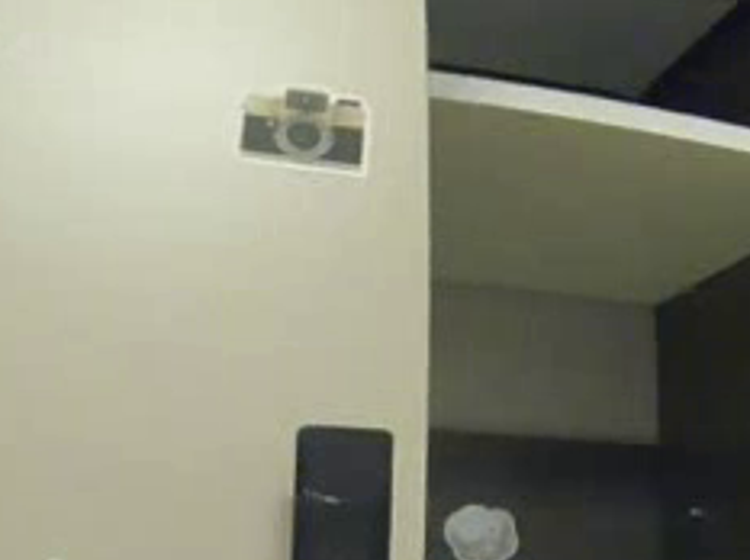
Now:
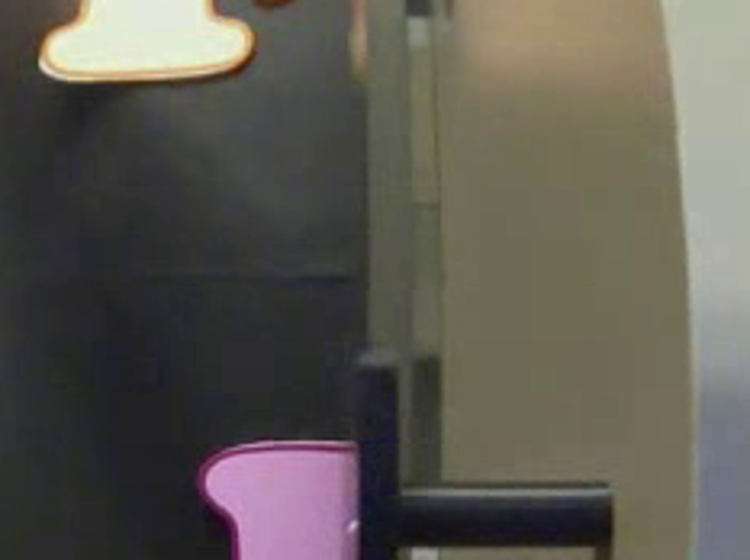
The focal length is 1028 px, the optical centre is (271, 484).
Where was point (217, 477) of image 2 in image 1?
out of view
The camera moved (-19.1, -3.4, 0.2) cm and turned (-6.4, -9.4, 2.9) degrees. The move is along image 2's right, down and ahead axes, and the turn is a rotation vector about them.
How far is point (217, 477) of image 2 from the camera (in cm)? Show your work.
Match in image 1: out of view, so can't triangulate
Depth ≈ 75.9 cm
